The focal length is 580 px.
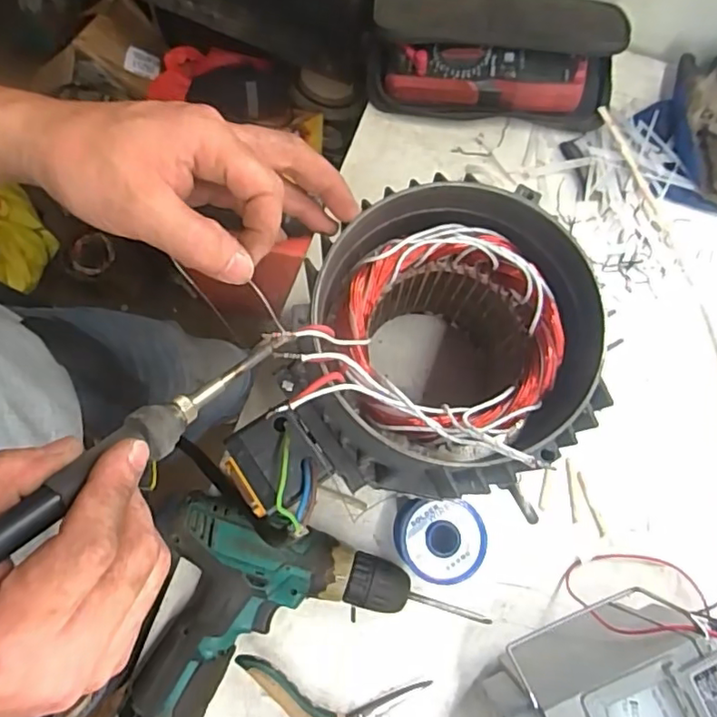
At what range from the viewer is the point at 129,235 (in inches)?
10.43

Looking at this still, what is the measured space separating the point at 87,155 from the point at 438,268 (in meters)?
0.217

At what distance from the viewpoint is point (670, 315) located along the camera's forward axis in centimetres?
53.3

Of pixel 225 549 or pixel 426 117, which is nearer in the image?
pixel 225 549

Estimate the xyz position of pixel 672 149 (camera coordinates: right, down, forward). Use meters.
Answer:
(0.303, -0.202, 0.560)

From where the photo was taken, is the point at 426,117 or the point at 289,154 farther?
the point at 426,117

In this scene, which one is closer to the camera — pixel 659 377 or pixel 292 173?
pixel 292 173

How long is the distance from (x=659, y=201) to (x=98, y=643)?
57.5 cm

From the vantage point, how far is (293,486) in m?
0.352

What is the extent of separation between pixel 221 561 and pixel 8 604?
263 millimetres

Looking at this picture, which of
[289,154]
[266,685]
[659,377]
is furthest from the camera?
[659,377]

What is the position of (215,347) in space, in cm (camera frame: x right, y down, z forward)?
(-19.9, -1.6, 80.6)

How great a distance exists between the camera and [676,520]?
1.617ft

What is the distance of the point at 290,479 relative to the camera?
0.353 meters

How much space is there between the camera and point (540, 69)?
0.537 meters

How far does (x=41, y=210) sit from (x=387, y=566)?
1.320 metres

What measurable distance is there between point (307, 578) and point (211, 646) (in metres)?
0.084

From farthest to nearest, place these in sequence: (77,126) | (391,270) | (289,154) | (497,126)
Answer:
(497,126) > (391,270) > (289,154) > (77,126)

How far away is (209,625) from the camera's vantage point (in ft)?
1.404

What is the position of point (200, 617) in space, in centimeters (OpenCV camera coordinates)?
(-11.7, 19.2, 43.0)

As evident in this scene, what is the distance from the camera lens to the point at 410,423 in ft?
1.080

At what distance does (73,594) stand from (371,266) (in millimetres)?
234

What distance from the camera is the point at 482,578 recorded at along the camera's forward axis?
48.8 centimetres
